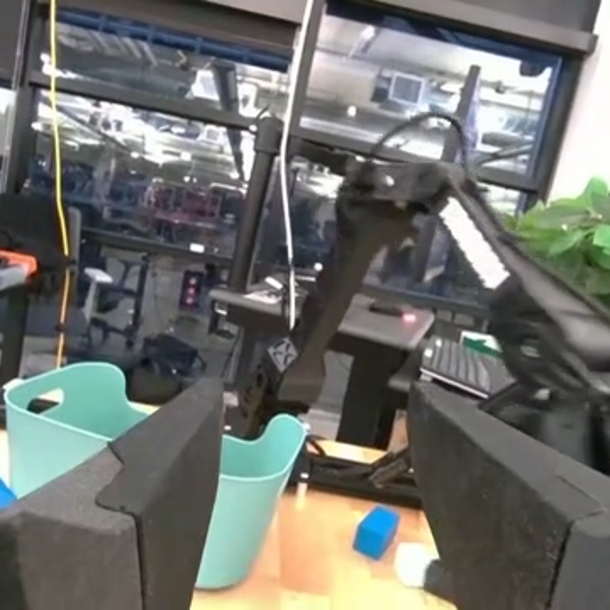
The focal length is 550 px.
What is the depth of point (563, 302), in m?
0.403
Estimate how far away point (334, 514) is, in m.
0.648
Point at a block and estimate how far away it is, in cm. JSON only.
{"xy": [375, 532], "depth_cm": 57.7}
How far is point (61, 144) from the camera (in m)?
3.339
